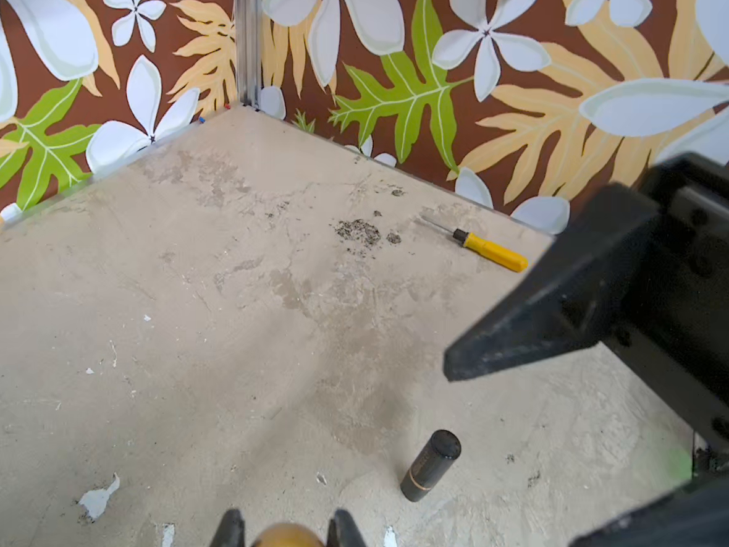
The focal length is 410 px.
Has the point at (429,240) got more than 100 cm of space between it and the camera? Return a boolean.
False
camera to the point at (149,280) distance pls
The point at (149,280) sits 42.1 cm from the camera.
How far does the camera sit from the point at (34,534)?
Seen from the camera, the point at (34,534) lies at a depth of 24.7 cm.
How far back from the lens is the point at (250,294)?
The camera is separated from the point at (250,294) by 43.7 cm.
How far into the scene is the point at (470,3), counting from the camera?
Seen from the camera, the point at (470,3) lies at a depth of 57.3 cm.
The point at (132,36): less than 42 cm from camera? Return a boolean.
False
